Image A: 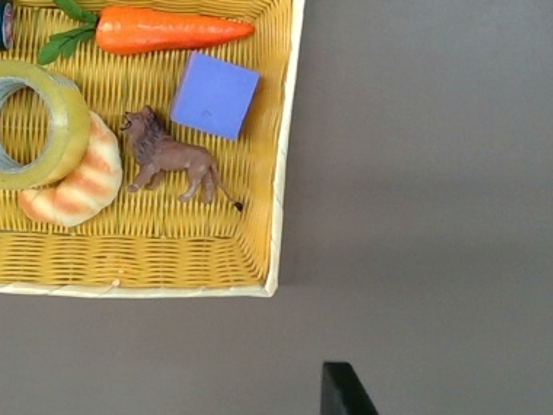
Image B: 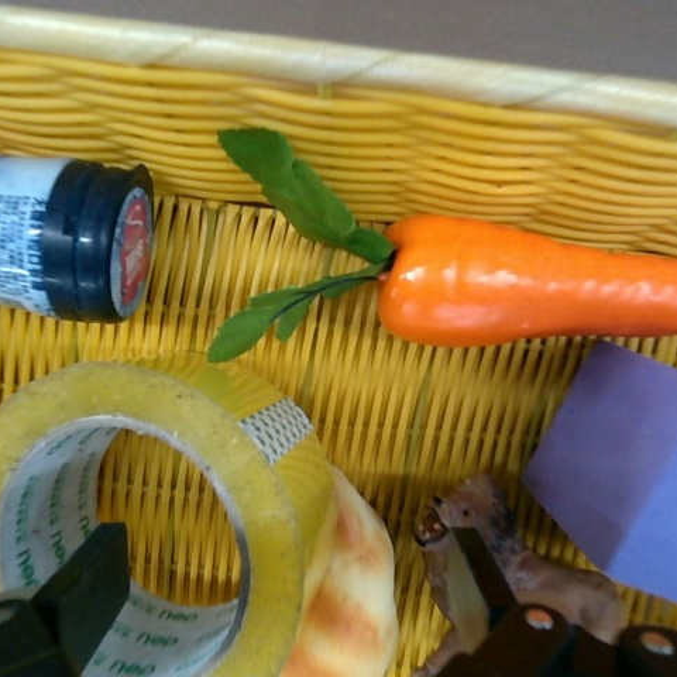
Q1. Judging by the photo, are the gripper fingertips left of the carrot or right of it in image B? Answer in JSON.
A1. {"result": "left"}

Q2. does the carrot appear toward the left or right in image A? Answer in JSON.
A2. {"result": "left"}

